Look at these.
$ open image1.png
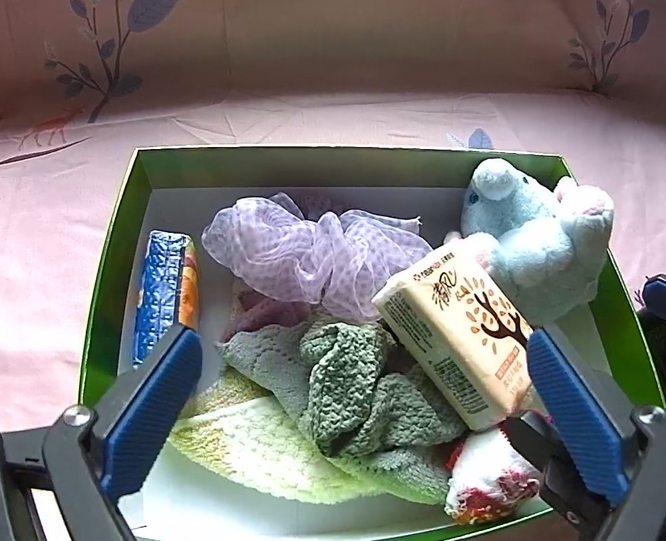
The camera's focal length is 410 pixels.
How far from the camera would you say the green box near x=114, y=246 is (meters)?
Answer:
The z-distance from the camera to the green box near x=114, y=246 is 0.181 meters.
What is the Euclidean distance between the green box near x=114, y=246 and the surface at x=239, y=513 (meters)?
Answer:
A string stretched from the green box near x=114, y=246 to the surface at x=239, y=513 would measure 0.146 meters.
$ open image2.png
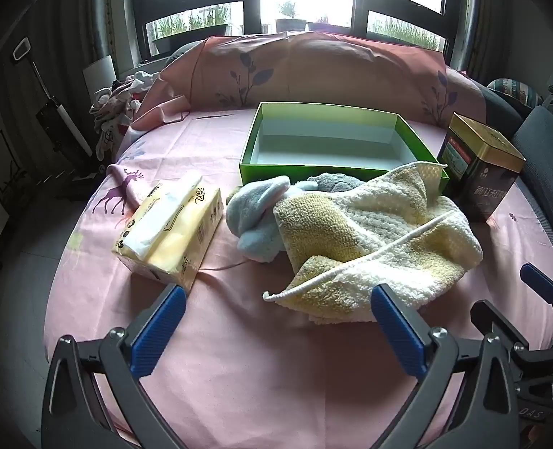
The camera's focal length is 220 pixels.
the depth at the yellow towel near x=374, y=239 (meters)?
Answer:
The camera is separated from the yellow towel near x=374, y=239 by 0.160 meters.
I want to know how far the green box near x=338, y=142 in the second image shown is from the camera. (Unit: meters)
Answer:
The z-distance from the camera to the green box near x=338, y=142 in the second image shown is 0.388 meters.
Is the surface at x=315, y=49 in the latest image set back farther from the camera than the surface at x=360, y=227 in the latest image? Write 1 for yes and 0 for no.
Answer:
1
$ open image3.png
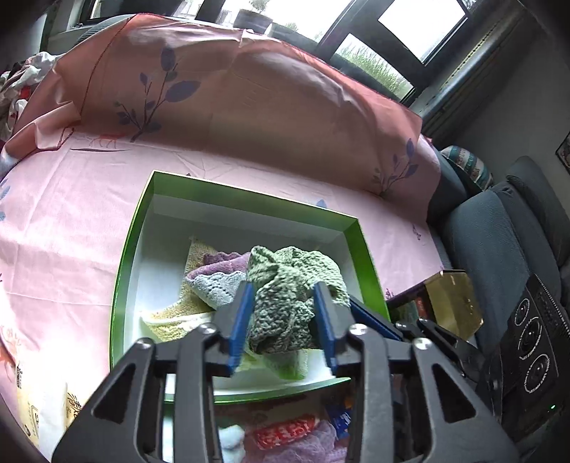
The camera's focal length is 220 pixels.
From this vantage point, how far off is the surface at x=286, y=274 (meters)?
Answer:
In this image, the depth of the surface at x=286, y=274 is roughly 0.129 meters.
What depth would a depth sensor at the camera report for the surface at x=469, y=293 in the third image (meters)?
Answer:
The camera is separated from the surface at x=469, y=293 in the third image by 0.218 meters.
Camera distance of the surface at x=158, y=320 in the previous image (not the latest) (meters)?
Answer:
The range from the camera to the surface at x=158, y=320 in the previous image (not the latest) is 0.080 meters.
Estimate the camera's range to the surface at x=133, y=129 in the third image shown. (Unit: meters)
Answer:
The estimated depth of the surface at x=133, y=129 in the third image shown from the camera is 0.292 meters.
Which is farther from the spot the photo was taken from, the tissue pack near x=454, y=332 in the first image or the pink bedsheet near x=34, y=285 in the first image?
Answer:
Out of the tissue pack near x=454, y=332 in the first image and the pink bedsheet near x=34, y=285 in the first image, the one further from the camera is the pink bedsheet.
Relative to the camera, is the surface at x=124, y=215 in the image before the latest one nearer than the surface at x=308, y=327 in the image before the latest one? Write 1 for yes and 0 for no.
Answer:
0
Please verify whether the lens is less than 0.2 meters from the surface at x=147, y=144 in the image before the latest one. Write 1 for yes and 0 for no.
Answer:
0
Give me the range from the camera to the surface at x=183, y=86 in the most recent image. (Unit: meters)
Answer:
The surface at x=183, y=86 in the most recent image sits 0.285 meters from the camera.
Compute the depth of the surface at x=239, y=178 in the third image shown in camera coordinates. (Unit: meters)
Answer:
The distance between the lens and the surface at x=239, y=178 in the third image shown is 0.338 meters.
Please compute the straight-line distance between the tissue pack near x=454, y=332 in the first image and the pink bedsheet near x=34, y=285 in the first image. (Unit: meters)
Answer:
The distance separating the tissue pack near x=454, y=332 in the first image and the pink bedsheet near x=34, y=285 in the first image is roughly 0.264 meters.
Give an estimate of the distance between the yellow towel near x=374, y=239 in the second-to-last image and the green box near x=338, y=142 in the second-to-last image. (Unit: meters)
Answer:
The actual distance between the yellow towel near x=374, y=239 in the second-to-last image and the green box near x=338, y=142 in the second-to-last image is close to 0.285 meters.
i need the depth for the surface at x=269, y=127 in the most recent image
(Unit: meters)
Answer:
The surface at x=269, y=127 in the most recent image has a depth from the camera of 0.384 meters.
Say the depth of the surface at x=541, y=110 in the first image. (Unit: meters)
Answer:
The camera depth at the surface at x=541, y=110 in the first image is 0.372 meters.
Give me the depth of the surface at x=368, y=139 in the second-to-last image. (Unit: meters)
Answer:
The surface at x=368, y=139 in the second-to-last image appears at a camera distance of 0.394 meters.
